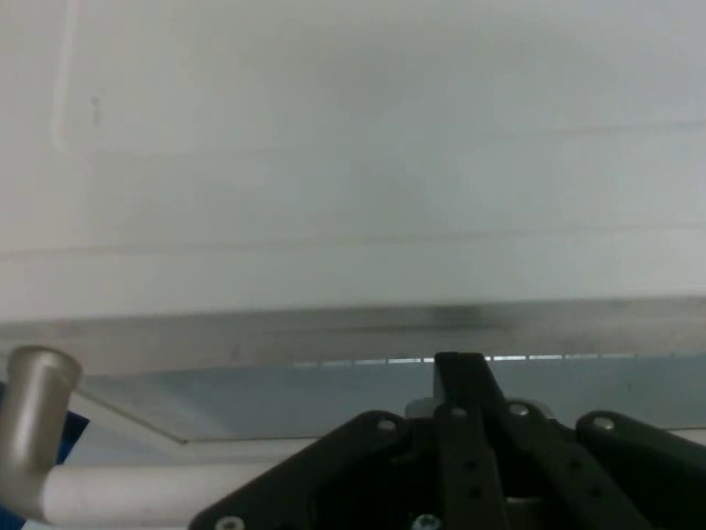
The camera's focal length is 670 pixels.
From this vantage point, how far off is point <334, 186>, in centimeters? 19.9 cm.
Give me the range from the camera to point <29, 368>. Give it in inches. That's 8.1 in.
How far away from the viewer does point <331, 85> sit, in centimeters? 21.2 cm.
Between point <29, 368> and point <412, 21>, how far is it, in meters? Estimated: 0.163 m.
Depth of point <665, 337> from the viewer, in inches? The camera is 8.0 in from point <665, 337>.
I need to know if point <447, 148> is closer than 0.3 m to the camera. yes
